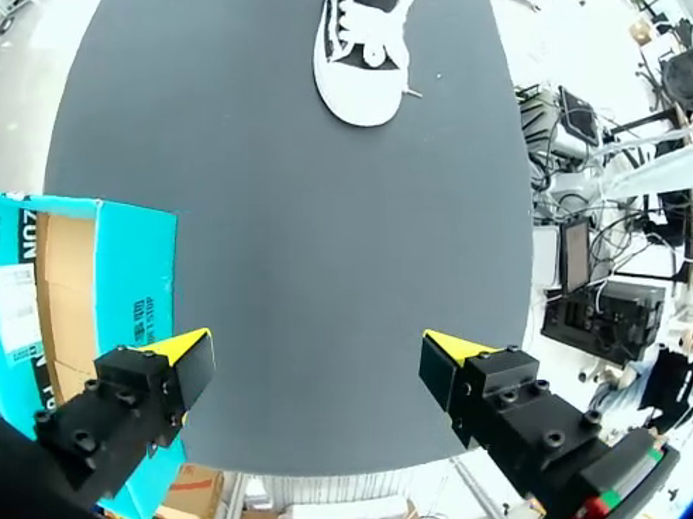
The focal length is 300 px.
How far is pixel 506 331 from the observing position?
1.178ft

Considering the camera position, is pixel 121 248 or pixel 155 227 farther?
pixel 155 227

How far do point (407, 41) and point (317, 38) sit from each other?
0.400 ft

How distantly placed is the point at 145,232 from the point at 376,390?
1.000ft

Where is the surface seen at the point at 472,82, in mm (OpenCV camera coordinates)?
(178, -233, 325)

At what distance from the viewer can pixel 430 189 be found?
0.326 metres

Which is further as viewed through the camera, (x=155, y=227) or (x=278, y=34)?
(x=278, y=34)

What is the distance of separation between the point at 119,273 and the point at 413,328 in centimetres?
30.3

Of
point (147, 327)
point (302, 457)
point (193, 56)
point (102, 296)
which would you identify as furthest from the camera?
point (302, 457)

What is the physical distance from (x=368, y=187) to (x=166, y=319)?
0.868 feet

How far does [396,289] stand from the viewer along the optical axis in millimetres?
329

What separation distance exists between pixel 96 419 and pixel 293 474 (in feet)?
1.286

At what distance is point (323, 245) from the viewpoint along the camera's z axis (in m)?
0.313

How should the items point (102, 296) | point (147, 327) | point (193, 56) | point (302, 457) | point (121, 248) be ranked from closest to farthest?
1. point (102, 296)
2. point (121, 248)
3. point (147, 327)
4. point (193, 56)
5. point (302, 457)

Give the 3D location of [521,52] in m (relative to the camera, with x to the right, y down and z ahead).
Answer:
(1.045, -1.125, 1.166)

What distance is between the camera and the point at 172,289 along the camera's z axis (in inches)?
11.43

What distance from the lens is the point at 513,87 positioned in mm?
335

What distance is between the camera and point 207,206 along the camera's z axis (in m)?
0.292

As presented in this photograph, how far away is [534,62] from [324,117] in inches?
68.06

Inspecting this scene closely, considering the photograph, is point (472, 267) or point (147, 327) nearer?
point (147, 327)

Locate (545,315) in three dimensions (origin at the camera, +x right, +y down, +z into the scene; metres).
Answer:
(1.016, 0.309, 1.251)

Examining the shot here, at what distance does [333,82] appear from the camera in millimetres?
270

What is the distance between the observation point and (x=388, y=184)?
31.8 cm
